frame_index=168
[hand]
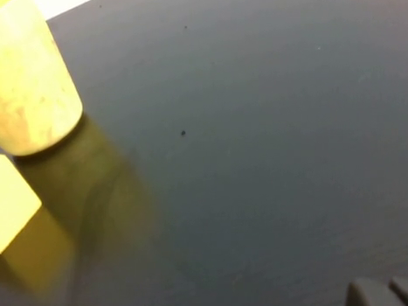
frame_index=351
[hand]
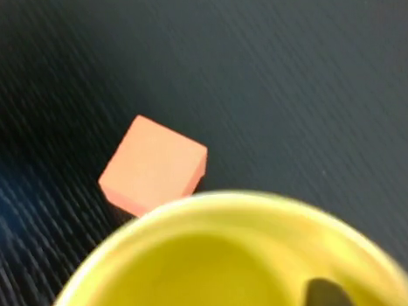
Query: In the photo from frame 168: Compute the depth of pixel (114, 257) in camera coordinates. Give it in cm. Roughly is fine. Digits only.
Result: 20
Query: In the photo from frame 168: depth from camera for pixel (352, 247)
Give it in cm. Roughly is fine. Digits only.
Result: 17
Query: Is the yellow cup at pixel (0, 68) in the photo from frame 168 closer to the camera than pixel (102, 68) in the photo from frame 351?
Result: Yes
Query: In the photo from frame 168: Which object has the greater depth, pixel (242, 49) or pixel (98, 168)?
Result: pixel (242, 49)
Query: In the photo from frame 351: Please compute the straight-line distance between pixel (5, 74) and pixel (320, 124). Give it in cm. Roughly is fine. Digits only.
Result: 17
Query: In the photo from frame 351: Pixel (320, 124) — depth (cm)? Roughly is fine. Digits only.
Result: 28
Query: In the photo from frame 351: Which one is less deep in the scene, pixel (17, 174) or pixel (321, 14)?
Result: pixel (17, 174)
